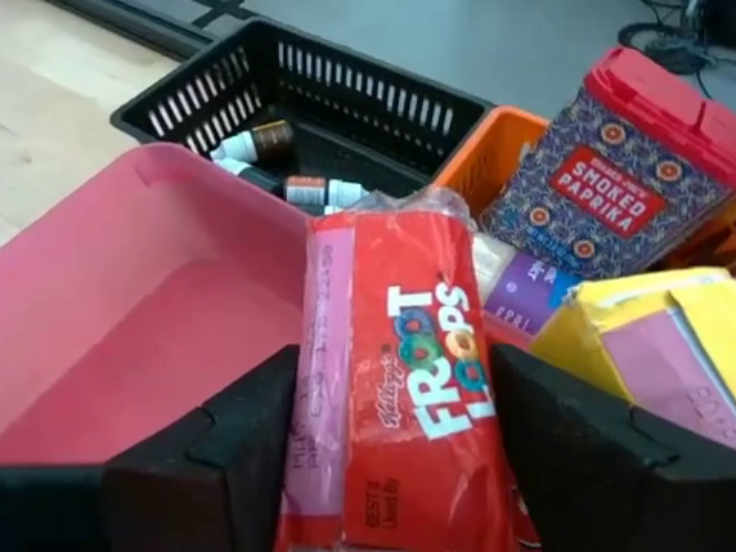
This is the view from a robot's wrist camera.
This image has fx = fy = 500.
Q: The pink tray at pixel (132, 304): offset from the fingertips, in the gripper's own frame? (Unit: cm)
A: left 11.6 cm, down 4.2 cm, forward 12.6 cm
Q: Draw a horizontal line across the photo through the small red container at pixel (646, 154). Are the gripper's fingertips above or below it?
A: below
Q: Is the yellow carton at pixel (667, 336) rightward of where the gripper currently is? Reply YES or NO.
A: YES
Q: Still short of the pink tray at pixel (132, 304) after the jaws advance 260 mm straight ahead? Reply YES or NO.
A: NO
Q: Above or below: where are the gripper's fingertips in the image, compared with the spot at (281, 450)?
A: above
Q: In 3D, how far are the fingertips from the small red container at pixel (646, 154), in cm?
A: approx. 12.4 cm
